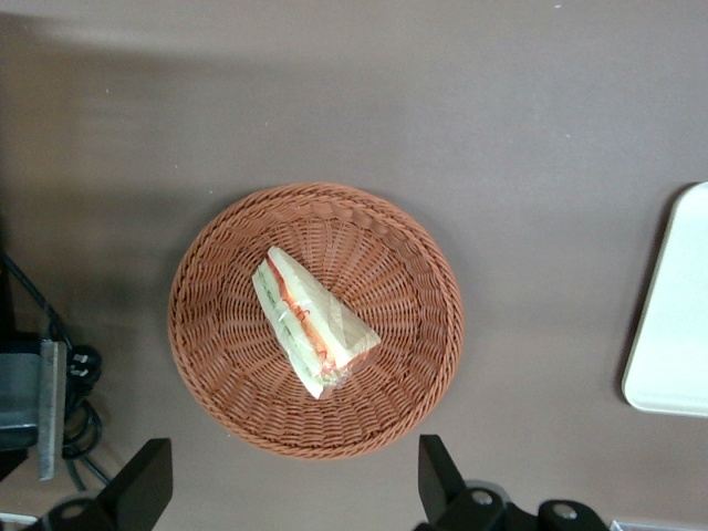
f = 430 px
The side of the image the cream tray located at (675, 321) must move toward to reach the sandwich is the left.
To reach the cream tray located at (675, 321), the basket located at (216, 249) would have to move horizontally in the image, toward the right.
